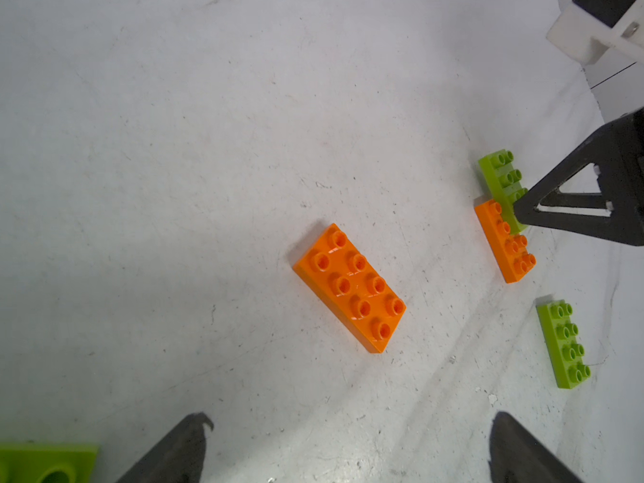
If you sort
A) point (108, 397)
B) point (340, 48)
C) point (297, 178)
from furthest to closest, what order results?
point (340, 48) > point (297, 178) > point (108, 397)

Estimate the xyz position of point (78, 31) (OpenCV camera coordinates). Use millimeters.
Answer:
(-104, -84, 142)

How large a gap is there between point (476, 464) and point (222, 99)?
245mm

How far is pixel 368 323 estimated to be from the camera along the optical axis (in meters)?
0.167

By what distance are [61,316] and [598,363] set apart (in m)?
0.405

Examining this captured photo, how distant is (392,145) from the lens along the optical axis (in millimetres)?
226

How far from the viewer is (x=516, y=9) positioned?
0.412 metres

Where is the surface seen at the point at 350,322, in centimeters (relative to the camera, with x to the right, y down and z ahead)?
(1.5, 3.9, 16.3)

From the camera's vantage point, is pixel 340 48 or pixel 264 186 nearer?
pixel 264 186

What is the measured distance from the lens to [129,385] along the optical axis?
0.120 meters

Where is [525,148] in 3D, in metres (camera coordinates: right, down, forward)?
(0.210, -0.090, 0.328)

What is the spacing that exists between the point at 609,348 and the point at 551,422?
0.139 m

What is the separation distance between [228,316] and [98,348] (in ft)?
0.154

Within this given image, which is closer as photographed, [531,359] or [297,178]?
[297,178]

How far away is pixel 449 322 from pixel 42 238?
0.213 m

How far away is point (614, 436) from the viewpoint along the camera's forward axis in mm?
280

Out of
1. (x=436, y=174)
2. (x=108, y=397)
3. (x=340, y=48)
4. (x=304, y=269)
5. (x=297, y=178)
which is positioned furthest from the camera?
(x=436, y=174)

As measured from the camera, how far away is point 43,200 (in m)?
0.121

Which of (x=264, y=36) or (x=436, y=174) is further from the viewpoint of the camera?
(x=436, y=174)

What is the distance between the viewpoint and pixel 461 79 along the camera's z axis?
0.969ft

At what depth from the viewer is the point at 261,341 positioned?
5.81 inches

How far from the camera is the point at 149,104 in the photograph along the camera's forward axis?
5.86 inches

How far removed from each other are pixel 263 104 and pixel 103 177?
87 mm
